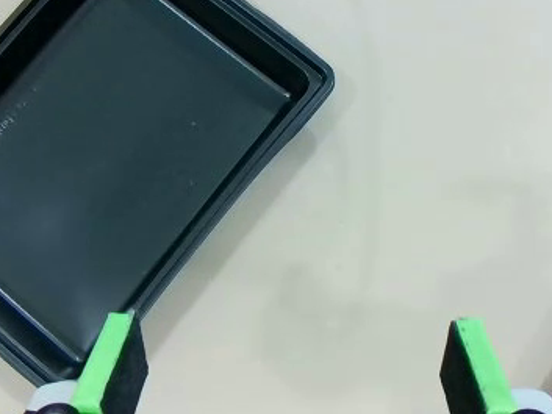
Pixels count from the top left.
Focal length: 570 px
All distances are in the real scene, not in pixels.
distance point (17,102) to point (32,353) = 12.3 cm
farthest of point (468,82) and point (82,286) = point (468,82)
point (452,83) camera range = 29.2 cm
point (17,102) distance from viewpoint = 25.6 cm
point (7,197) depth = 25.2 cm
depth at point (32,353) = 22.2 cm
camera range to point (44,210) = 25.4 cm
